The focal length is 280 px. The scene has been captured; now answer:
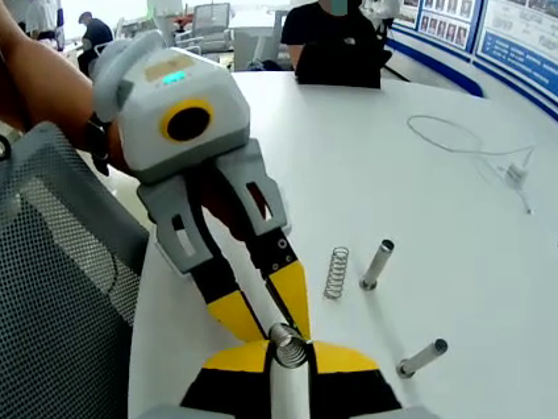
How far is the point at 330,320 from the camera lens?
0.21m

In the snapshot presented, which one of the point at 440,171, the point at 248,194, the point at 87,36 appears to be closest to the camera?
the point at 248,194

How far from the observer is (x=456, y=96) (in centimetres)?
73.1

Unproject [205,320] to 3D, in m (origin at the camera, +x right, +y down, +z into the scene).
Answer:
(-0.061, 0.092, 0.212)

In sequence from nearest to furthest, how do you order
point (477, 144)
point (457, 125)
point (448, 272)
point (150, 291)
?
point (150, 291), point (448, 272), point (477, 144), point (457, 125)

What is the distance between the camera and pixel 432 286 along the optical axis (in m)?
0.24

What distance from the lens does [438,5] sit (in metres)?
2.22

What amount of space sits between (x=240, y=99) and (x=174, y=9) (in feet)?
15.53

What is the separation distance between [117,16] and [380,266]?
5052 mm

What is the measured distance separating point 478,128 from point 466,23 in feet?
8.65

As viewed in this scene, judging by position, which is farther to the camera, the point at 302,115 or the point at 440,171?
the point at 302,115

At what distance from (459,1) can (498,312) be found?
334.9 centimetres

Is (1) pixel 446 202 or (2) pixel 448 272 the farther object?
(1) pixel 446 202

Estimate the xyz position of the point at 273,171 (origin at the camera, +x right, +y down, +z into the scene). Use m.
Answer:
(-0.008, -0.049, 0.363)

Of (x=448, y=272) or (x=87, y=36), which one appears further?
(x=87, y=36)

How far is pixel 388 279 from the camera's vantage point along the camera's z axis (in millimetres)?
245

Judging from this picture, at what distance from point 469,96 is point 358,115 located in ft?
2.04

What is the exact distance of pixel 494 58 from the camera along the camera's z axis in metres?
1.71

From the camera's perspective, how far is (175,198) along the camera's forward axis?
0.16 m

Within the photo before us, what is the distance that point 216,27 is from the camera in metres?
2.75

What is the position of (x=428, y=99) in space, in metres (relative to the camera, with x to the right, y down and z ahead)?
(0.416, -0.312, 0.653)

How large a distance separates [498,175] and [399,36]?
4.02 meters

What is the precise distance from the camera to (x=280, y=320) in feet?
0.70
